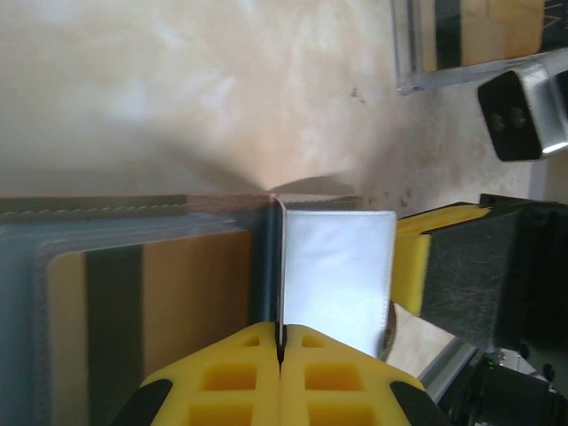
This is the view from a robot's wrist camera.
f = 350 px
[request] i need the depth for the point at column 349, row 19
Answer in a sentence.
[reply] The depth at the point at column 349, row 19 is 15.3 centimetres.
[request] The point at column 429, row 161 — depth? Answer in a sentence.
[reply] The distance from the camera to the point at column 429, row 161 comes out to 23.5 centimetres.
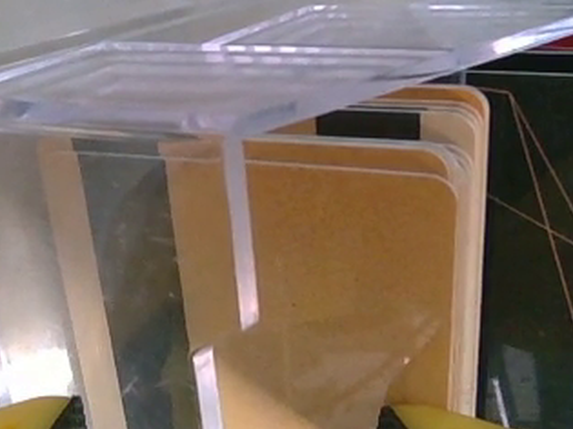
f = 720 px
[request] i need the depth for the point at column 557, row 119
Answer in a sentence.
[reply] The depth at the point at column 557, row 119 is 9.9 centimetres.
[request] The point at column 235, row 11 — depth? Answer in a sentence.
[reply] The distance from the camera to the point at column 235, row 11 comes out to 12.6 centimetres.
